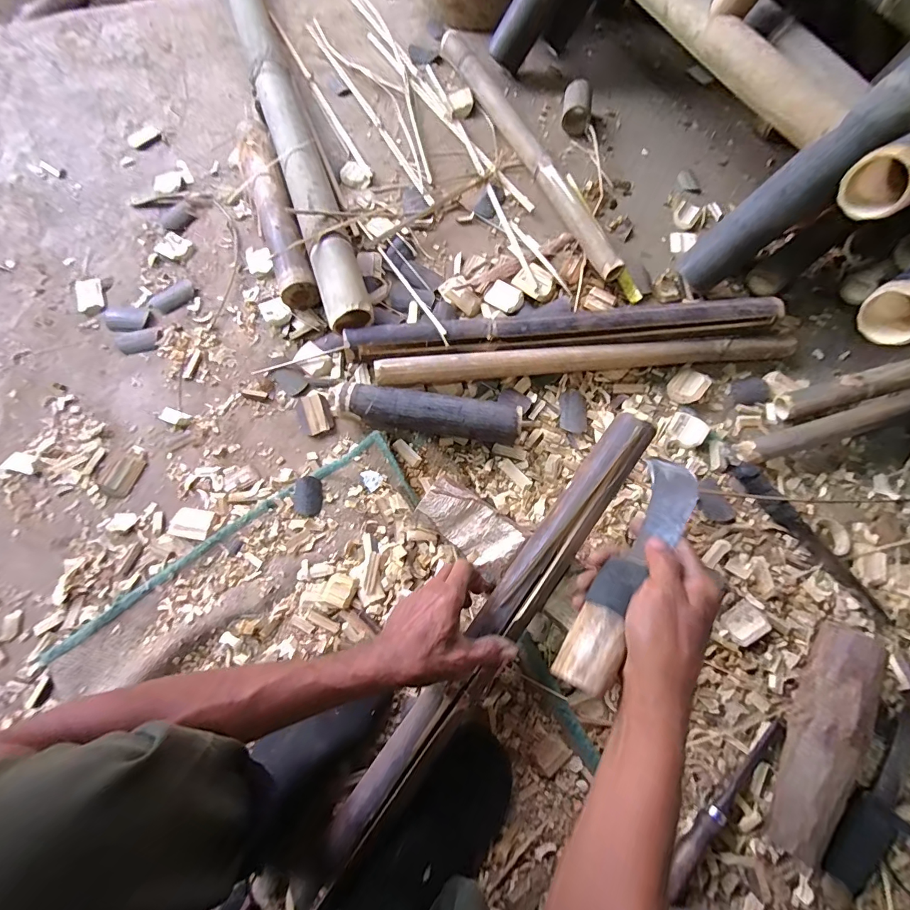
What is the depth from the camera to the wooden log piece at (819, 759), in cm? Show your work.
Edge pixels: (861, 631), (791, 856)
Physical size parallel to the image plane ≈ 26.7 cm
Apparent size = √((861 - 791)² + (856 - 631)²) = 236 px
Focal length ≈ 420 px
Distance from the camera = focal length × physical size / apparent size = 420 × 26.7 / 236 = 47.5 cm
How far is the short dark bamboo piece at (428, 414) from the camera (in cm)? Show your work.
Edge pixels: (337, 401), (519, 427)
Physical size parallel to the image plane ≈ 26.7 cm
Apparent size = √((519 - 337)² + (427 - 401)²) = 184 px
Distance from the camera = focal length × physical size / apparent size = 420 × 26.7 / 184 = 60.9 cm
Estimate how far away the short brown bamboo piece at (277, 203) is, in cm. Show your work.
Edge pixels: (245, 123), (305, 310)
Physical size parallel to the image plane ≈ 33.4 cm
Apparent size = √((305 - 245)² + (310 - 123)²) = 196 px
Distance from the camera = focal length × physical size / apparent size = 420 × 33.4 / 196 = 71.6 cm
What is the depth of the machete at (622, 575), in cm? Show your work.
Edge pixels: (680, 466), (576, 689)
Physical size parallel to the image plane ≈ 21.6 cm
Apparent size = √((680 - 576)² + (689 - 466)²) = 246 px
Distance from the camera = focal length × physical size / apparent size = 420 × 21.6 / 246 = 36.9 cm
